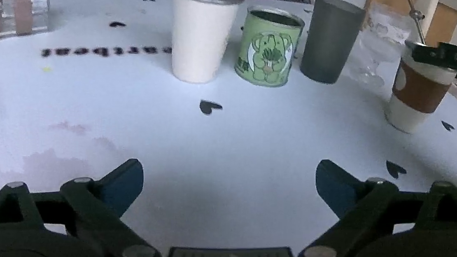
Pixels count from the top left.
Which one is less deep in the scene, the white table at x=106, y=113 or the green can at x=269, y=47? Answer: the white table
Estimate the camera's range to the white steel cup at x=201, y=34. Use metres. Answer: 0.315 m
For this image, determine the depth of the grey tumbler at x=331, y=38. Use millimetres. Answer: 386 mm
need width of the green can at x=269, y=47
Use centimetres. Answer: 6.7 cm
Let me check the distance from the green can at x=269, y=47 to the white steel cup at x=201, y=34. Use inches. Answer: 3.3 in
